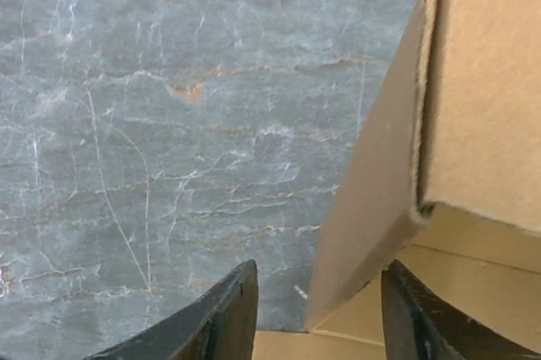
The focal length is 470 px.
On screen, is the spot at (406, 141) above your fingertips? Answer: yes
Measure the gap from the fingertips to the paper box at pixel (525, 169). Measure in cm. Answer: roughly 7.8 centimetres
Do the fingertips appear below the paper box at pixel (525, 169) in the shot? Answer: yes
